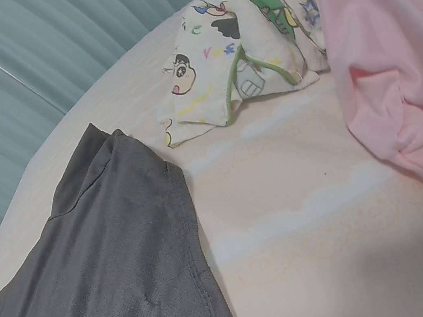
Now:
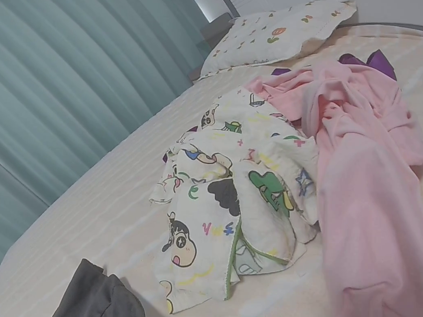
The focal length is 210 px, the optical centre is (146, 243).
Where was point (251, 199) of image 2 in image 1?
[248, 12]
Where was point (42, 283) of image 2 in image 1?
[56, 170]
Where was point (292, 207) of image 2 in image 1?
[296, 24]
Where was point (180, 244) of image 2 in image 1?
[180, 74]
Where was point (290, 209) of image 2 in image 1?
[293, 26]
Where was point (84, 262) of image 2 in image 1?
[90, 126]
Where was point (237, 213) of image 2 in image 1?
[238, 36]
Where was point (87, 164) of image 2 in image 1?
[106, 66]
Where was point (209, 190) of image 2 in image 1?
[212, 25]
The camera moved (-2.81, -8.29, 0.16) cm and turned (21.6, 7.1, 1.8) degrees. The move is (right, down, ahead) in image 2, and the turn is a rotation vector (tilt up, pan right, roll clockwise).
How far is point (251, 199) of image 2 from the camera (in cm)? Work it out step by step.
In image 1: (248, 12)
Lens distortion: too large to triangulate
Estimated depth ≈ 15.0 cm
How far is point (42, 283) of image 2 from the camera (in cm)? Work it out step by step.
In image 1: (56, 170)
Lens distortion: too large to triangulate
Estimated depth ≈ 46.2 cm
